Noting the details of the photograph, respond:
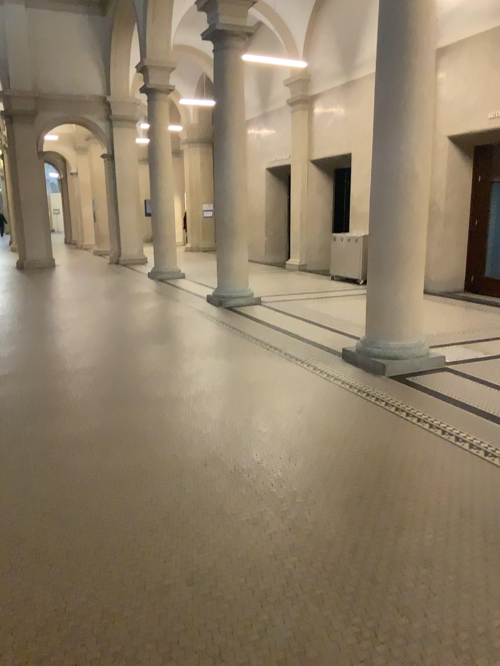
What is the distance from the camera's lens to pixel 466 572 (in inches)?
93.1

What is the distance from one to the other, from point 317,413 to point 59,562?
2250 mm

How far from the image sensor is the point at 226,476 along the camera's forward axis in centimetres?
323

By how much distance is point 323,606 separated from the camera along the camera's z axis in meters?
2.17

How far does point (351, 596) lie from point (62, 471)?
73.7 inches

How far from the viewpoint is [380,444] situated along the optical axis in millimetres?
3621

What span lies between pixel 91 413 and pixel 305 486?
190 centimetres

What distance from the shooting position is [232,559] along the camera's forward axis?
96.7 inches

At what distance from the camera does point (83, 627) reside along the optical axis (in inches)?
81.4

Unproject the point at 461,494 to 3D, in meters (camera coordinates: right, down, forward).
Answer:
(1.15, 0.91, 2.99)

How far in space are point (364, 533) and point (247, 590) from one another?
26.9 inches

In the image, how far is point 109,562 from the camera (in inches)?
96.2

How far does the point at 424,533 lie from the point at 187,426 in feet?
6.18

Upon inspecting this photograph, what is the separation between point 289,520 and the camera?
2.76 metres

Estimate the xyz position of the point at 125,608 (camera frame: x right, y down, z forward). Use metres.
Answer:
(-0.48, 1.11, 2.16)

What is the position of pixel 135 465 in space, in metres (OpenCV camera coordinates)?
(-0.69, 0.85, 3.37)

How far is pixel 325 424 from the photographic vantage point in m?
3.99
